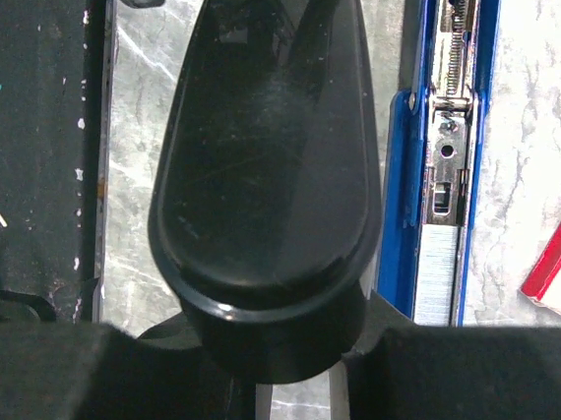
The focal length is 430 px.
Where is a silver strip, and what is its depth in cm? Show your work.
Pixel: (438, 285)
Edge pixels: (417, 272), (453, 276)
Size in the image = √((453 - 417)² + (276 - 272)²) = 36 px
Real size ≈ 1.3 cm
Distance = focal length · real size / size in the image = 430 · 1.3 / 36 = 15.5 cm
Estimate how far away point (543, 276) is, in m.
0.163
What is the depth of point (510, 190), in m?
0.166
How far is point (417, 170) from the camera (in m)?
0.141
